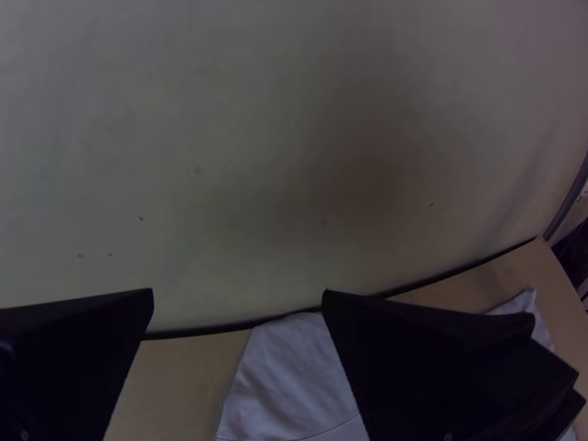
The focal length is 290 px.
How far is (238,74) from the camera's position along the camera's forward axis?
153 millimetres

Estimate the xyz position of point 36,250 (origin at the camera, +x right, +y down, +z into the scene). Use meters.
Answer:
(-0.226, 0.027, 0.178)

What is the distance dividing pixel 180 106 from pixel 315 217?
14.9 centimetres

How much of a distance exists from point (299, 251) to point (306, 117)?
0.137m

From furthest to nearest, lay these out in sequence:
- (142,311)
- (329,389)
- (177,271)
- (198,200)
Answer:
(329,389), (177,271), (198,200), (142,311)

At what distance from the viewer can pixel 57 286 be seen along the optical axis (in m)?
0.213

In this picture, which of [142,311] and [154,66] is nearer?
[142,311]

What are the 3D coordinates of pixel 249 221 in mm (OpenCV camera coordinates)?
(-37, 1, 235)

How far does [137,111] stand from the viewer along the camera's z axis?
146 millimetres

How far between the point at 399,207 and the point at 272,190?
0.143 metres

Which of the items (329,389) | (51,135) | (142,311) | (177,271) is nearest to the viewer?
(142,311)

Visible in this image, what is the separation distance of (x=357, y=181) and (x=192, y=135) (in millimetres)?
142

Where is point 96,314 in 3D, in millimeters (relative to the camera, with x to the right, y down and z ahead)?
(-49, 24, 57)

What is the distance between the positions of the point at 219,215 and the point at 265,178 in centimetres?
4.7

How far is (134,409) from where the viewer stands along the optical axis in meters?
0.218

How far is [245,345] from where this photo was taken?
0.307 m

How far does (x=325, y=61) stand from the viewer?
16.4 centimetres

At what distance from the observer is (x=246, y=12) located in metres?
0.129

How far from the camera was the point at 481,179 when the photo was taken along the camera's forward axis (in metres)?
0.310

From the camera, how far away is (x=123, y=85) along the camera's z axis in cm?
13.2

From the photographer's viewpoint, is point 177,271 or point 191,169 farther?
point 177,271

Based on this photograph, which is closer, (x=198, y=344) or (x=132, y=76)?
(x=132, y=76)

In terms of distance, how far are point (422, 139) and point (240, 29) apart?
179 millimetres
